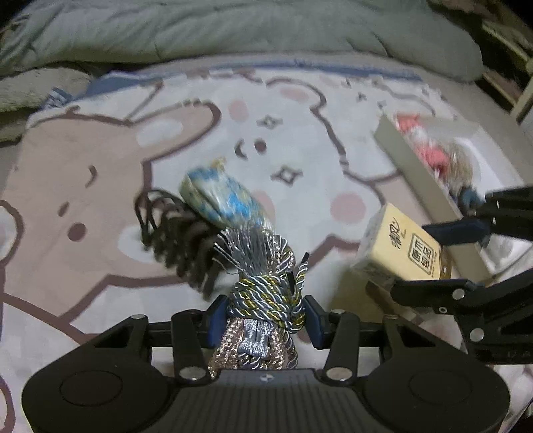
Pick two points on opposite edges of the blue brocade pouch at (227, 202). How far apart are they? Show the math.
Physical size ≈ 3.6 cm
Edges: (206, 220), (245, 188)
Size in the image = sqrt((245 - 206)^2 + (220 - 188)^2) = 50 px
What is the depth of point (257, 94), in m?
0.34
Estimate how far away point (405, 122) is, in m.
0.30
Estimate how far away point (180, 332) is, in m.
0.08
